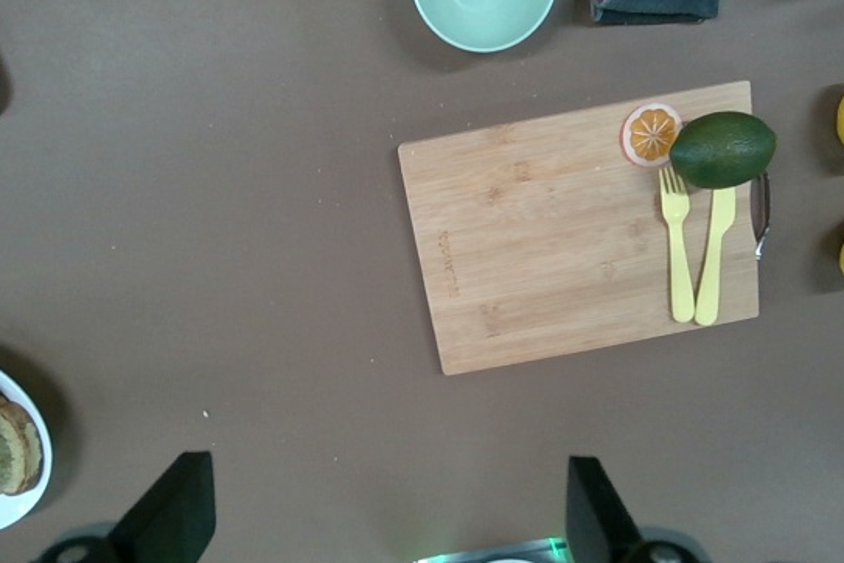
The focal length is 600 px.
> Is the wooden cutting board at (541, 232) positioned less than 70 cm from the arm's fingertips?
Yep
